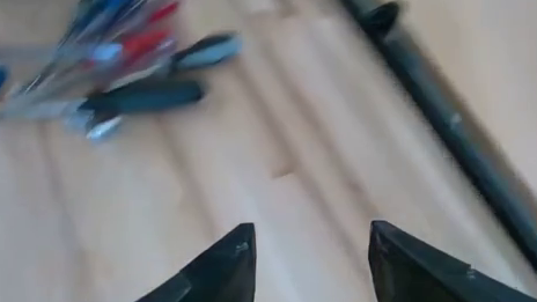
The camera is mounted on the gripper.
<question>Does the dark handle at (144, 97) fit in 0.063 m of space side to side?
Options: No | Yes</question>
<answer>Yes</answer>
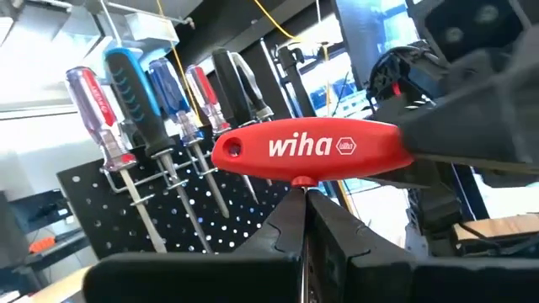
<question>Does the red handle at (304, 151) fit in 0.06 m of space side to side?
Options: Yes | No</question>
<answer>Yes</answer>
